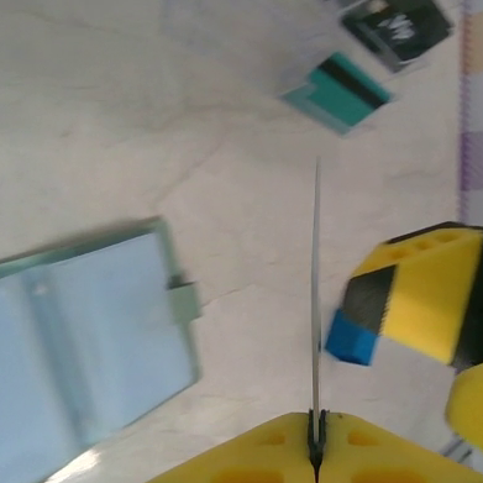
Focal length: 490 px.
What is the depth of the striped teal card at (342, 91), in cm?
38.2
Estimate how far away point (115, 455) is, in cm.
26.3
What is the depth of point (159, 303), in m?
0.27
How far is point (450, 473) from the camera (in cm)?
6.6
